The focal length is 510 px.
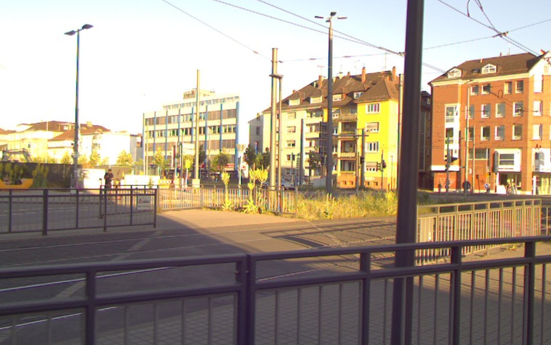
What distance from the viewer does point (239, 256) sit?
821cm

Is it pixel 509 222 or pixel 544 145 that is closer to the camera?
pixel 509 222

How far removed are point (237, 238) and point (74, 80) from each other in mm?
19956

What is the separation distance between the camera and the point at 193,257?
8078mm

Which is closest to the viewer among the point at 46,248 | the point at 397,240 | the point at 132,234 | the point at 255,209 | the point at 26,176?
the point at 397,240

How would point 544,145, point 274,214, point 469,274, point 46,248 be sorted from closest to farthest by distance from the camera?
point 469,274
point 46,248
point 274,214
point 544,145

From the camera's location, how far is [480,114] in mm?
80827

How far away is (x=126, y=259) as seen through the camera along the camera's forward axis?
7.59 meters

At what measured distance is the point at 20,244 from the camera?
873cm

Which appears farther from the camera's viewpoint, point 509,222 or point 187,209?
point 187,209

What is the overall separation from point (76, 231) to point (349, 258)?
18.7ft

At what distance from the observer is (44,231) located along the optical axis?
10305 millimetres

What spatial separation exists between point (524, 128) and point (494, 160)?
569cm

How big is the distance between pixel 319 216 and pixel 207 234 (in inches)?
246

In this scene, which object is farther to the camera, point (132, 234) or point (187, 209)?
point (187, 209)

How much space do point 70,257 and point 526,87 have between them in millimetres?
80667

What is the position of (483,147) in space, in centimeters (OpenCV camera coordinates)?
(3129, -363, 8057)

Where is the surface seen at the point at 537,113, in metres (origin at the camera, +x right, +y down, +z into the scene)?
(37.39, -8.11, 77.20)

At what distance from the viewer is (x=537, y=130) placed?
7746cm

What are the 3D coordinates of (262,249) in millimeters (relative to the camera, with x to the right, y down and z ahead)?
(-240, 1312, 9099)

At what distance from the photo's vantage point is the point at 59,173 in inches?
1886

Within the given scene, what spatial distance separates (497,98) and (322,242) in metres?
77.2

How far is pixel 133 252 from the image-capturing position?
8.21 m
